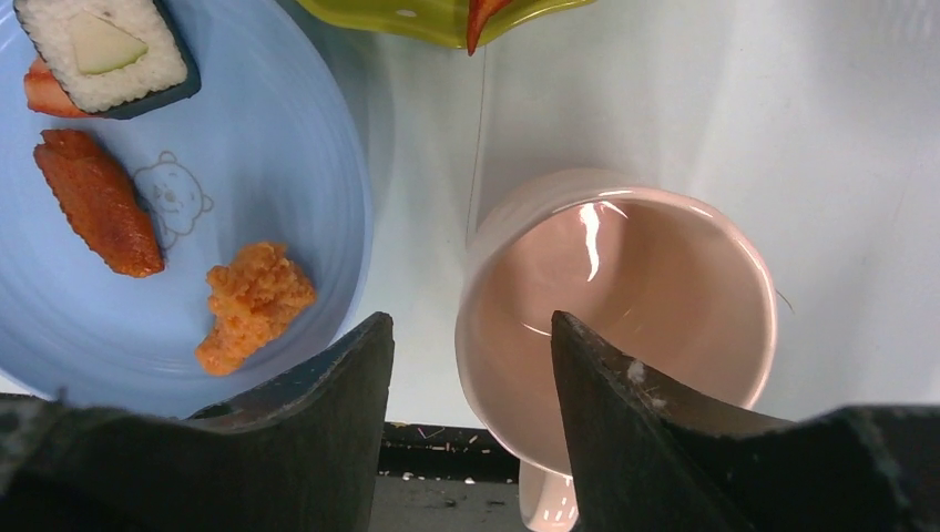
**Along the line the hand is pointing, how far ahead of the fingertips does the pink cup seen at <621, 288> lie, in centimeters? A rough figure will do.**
Roughly 4 cm

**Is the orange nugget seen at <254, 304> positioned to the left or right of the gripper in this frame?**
Left

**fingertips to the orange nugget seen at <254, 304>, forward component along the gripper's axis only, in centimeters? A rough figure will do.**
Roughly 2 cm

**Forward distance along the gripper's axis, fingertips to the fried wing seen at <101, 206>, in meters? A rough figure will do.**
Roughly 0.06 m

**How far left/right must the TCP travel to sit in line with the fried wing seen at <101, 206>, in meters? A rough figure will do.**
Left: 0.15 m

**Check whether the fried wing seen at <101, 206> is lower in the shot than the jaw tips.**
No

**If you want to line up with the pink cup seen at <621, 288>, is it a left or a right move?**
Right

